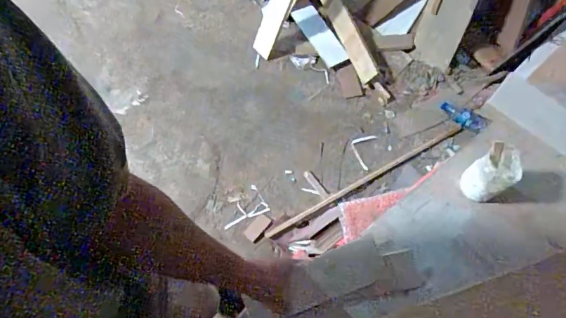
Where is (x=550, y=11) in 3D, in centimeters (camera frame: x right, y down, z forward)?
(104.5, -57.5, 165.3)

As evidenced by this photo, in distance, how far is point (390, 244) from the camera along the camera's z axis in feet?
2.344

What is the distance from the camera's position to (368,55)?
1.727 meters

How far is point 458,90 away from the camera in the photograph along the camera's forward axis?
1696 millimetres

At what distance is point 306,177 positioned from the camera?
5.036ft

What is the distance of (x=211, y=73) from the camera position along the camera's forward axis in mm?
1758

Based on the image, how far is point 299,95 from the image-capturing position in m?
1.698

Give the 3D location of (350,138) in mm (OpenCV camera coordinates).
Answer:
(262, -79, 1628)

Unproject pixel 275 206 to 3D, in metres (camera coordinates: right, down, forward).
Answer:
(-0.026, 0.167, 1.488)

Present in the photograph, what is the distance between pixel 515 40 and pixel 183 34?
136.3cm

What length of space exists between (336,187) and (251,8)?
92.5 cm

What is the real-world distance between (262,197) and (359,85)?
615 mm

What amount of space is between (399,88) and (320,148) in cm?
42.1

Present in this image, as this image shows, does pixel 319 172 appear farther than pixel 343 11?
No

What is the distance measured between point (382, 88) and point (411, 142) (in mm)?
254

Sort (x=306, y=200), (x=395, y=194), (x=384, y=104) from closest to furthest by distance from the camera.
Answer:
1. (x=395, y=194)
2. (x=306, y=200)
3. (x=384, y=104)

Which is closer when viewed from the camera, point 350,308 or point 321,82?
point 350,308

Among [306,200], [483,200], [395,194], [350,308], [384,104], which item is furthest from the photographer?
[384,104]

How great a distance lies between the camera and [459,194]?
746 mm

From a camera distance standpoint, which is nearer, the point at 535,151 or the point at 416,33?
the point at 535,151

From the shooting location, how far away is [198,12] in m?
1.906

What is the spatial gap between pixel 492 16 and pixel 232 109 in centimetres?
104.8

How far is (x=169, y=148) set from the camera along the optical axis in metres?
1.595
